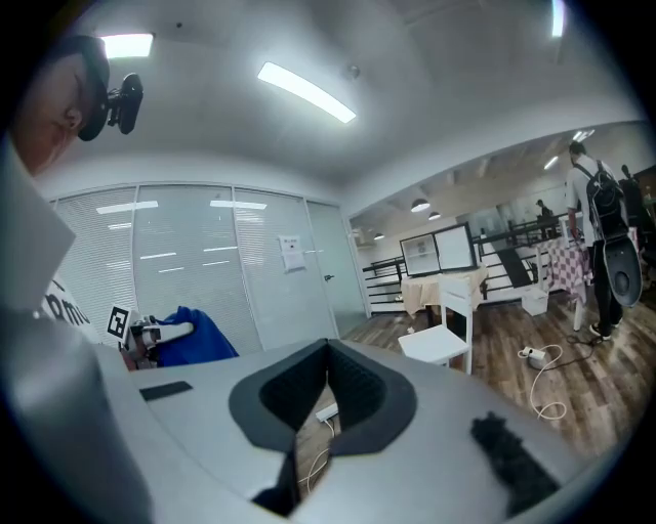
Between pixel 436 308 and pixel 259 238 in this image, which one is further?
pixel 436 308

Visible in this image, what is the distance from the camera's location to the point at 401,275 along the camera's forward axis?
8.767ft

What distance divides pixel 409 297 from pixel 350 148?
9.084ft

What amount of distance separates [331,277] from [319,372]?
2.420 meters

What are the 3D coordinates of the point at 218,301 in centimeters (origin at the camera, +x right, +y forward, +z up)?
(-111.4, 131.5, -37.3)

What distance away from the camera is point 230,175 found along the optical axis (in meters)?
1.602

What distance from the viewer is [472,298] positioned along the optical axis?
3.709 feet

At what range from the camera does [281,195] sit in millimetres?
2107

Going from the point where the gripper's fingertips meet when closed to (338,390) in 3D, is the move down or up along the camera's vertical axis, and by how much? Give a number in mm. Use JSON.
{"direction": "down", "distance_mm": 33}

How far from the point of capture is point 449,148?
67.40 inches

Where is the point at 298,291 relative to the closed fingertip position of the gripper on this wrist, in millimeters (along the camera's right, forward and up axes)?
(-423, 1893, -309)

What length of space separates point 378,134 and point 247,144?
226.7cm

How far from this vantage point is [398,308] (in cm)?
276.2

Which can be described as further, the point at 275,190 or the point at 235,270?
the point at 275,190

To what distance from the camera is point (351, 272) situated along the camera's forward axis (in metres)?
2.898

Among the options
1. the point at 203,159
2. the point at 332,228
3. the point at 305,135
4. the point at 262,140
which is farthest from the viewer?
the point at 332,228

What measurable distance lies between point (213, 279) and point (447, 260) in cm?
239.3

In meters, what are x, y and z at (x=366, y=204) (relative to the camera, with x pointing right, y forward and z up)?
(0.679, 2.847, 1.159)

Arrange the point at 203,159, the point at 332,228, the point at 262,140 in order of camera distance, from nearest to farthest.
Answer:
the point at 203,159 → the point at 262,140 → the point at 332,228

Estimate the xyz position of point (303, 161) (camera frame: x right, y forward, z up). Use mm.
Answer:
(-492, 2455, 1845)

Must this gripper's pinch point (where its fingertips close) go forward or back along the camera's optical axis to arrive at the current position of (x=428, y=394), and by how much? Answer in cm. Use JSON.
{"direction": "back", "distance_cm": 6.2}

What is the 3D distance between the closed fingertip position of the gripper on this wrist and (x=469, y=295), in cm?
102.8

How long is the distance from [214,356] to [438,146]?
10.531 ft

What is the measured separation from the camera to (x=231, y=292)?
142.3cm

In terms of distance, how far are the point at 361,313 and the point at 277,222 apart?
2188 mm

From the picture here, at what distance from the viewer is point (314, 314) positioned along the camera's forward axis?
2.092m

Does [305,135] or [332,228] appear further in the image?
[332,228]
